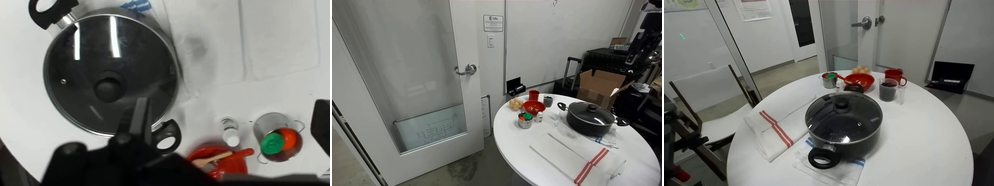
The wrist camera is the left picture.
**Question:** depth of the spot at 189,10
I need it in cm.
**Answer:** The depth is 58.6 cm.

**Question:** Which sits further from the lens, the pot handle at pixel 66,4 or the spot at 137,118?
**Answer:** The pot handle at pixel 66,4 sits farther back.

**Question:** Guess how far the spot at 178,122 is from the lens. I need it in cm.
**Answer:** Roughly 70.3 cm from the viewpoint.

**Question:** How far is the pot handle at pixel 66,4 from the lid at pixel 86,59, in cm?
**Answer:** Estimated: 9.6 cm.

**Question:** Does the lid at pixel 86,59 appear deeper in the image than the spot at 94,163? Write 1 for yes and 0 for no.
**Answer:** 1

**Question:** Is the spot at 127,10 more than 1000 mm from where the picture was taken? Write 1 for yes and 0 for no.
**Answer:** 0

